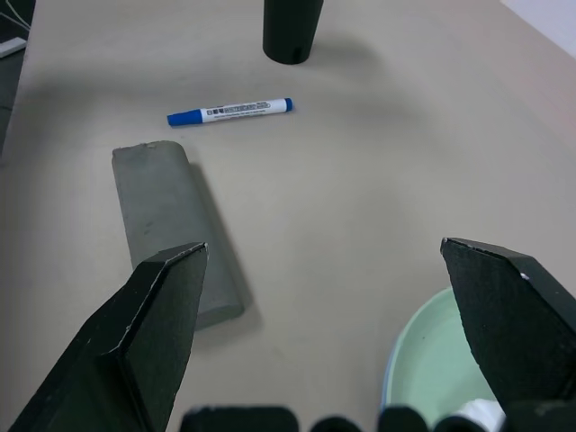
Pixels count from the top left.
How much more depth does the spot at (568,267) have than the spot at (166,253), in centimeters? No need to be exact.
19 centimetres behind.
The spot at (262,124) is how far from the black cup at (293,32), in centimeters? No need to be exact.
Estimated: 12 centimetres.
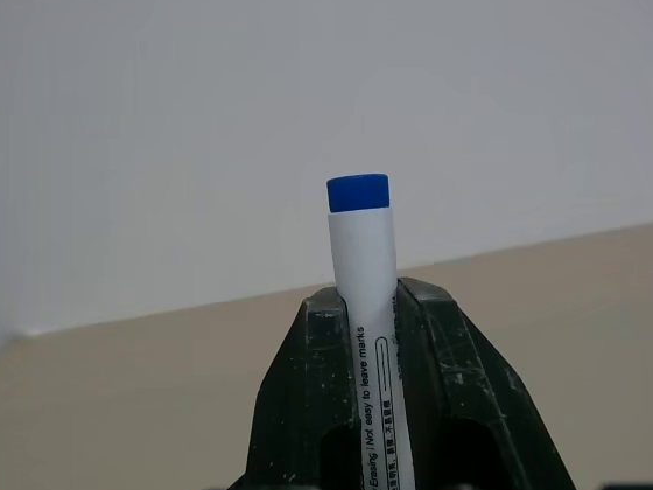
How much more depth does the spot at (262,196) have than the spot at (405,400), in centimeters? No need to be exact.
49 centimetres behind.
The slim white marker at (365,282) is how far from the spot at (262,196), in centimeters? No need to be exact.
Estimated: 50 centimetres.
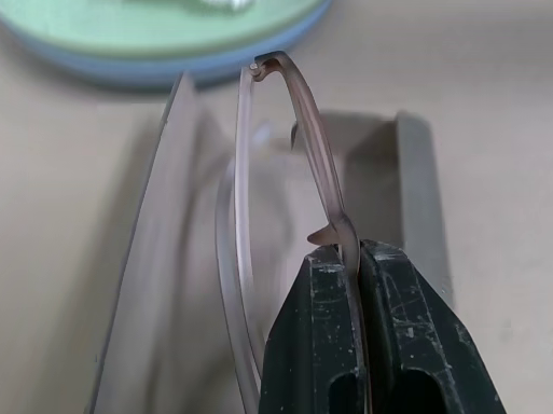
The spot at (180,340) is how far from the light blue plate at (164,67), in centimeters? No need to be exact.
Estimated: 12 centimetres.
